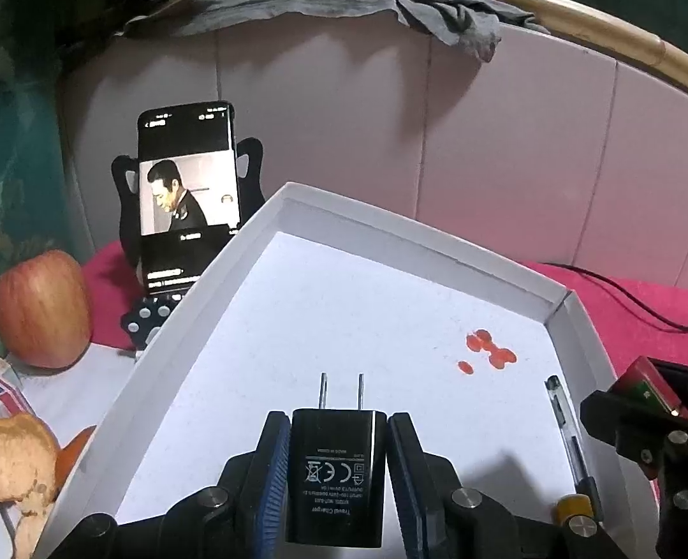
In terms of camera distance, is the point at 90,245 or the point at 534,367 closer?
the point at 534,367

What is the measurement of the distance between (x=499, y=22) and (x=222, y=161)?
281 millimetres

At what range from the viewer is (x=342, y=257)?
298 mm

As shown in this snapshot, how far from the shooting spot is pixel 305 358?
0.687ft

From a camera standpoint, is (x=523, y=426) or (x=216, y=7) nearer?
(x=523, y=426)

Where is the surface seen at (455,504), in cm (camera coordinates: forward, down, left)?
(6.9, 4.6, -2.4)

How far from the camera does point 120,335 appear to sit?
269mm

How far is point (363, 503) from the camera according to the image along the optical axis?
3.87 inches

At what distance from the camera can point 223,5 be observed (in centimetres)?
29.1

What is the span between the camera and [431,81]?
32.7 cm

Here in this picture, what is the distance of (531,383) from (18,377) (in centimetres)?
36.7

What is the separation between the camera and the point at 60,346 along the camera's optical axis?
21.6cm

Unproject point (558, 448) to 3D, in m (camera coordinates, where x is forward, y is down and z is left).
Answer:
(0.198, 0.098, -0.132)

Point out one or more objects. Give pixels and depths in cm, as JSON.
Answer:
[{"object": "apple", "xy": [42, 310], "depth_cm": 20.2}, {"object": "pen", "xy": [568, 431], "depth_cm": 21.1}, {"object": "black travel charger", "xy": [338, 482], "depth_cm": 10.1}, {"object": "stand", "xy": [252, 175], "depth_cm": 29.6}, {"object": "white tray", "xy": [240, 246], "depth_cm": 22.2}]

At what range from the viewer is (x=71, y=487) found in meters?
0.084

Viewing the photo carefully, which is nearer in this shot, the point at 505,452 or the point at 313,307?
the point at 505,452

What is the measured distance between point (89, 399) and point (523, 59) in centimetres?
45.4

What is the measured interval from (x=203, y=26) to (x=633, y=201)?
1.583ft
